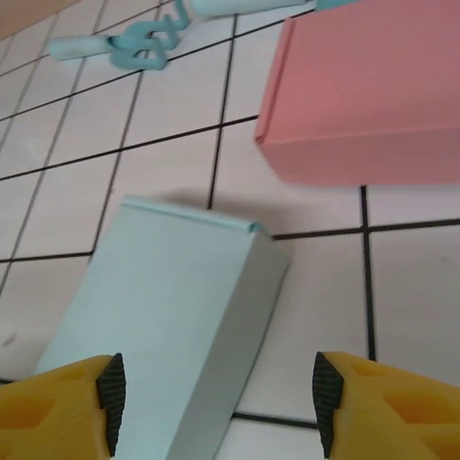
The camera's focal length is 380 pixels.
With respect to the fingers, the pink box at [389, 91] is located on the right.
Projected onto the approach axis, the distance from the fingertips to the pink box at [389, 91] comes to 12.9 cm.
Relative to the gripper, the teal paper box at [178, 291] is on the left.
Depth-wise, along the approach, the teal paper box at [178, 291] lies in front of the fingers by 9.1 cm.
